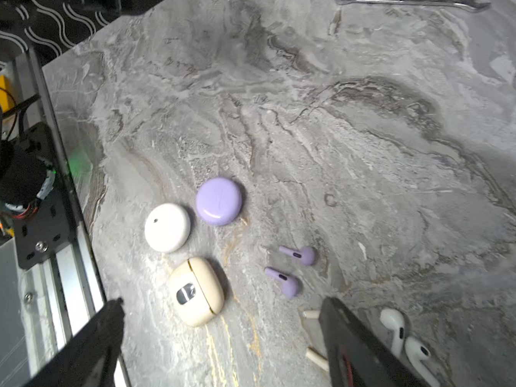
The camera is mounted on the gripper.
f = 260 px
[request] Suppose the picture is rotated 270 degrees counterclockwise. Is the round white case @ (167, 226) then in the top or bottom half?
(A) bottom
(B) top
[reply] (B) top
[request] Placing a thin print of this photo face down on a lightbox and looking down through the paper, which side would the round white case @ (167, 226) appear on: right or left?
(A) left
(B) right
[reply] (B) right
